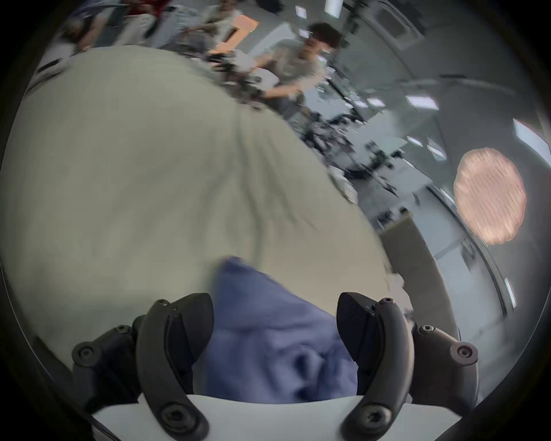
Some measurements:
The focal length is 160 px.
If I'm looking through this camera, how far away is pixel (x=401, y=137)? 168.5in.
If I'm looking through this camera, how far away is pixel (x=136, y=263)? 4.0in.
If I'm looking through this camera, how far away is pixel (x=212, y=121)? 11.8in.
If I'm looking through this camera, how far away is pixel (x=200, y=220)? 6.8in.
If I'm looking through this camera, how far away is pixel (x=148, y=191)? 5.4in.
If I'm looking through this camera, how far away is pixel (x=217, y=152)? 10.2in.
